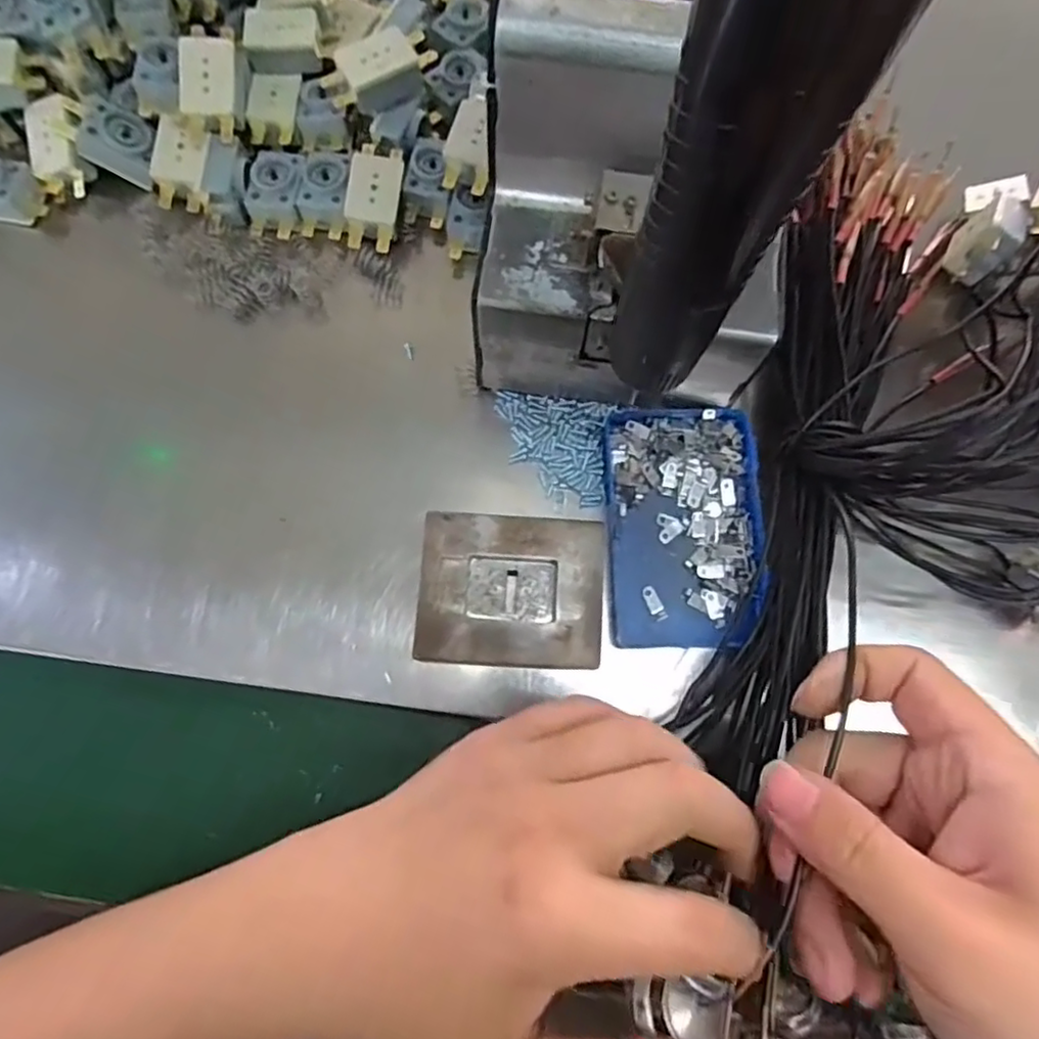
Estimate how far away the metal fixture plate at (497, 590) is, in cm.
28.8
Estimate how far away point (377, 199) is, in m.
0.334
